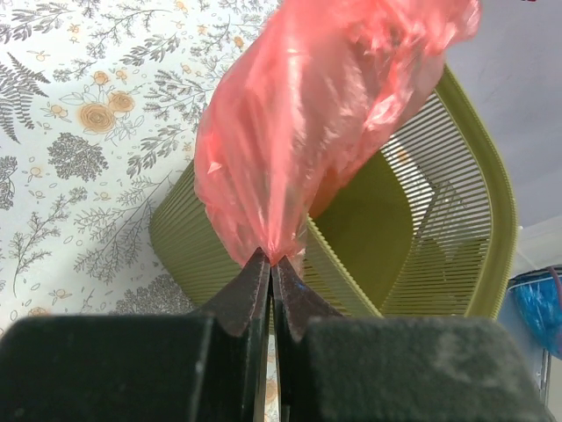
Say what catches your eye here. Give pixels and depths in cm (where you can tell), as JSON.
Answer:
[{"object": "bag", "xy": [325, 114]}, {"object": "bin", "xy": [439, 220], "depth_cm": 36.6}]

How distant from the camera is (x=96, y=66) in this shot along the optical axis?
44.1cm

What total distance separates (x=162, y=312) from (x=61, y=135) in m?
0.237

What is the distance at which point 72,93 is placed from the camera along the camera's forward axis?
0.415 metres

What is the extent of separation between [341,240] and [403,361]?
414 mm

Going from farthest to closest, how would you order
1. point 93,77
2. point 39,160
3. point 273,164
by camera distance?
point 93,77 → point 39,160 → point 273,164

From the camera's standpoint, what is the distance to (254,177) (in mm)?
145

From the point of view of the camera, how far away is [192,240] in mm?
313

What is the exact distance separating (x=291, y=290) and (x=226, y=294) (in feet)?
0.059

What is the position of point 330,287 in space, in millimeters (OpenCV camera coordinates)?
(32, 42, 195)

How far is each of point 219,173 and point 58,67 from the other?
385mm

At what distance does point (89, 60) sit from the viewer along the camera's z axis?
43.7 centimetres

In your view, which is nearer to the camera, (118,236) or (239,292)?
(239,292)

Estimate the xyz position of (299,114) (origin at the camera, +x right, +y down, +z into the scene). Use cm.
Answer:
(1.1, -4.4, 15.2)

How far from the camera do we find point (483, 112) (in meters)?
0.706

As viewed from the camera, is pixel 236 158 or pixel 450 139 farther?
pixel 450 139

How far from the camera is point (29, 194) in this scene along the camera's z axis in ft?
1.195

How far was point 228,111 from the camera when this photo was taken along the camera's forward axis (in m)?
0.160
